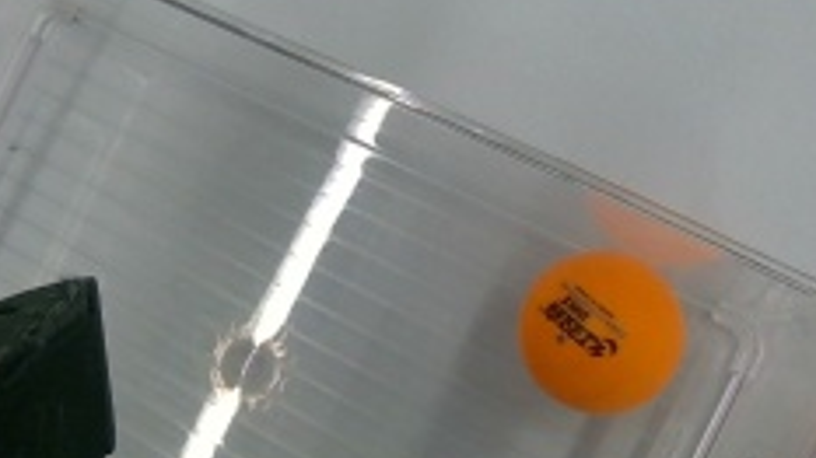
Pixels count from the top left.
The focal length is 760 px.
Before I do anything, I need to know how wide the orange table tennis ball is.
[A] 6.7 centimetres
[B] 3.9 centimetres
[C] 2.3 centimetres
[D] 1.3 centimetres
B
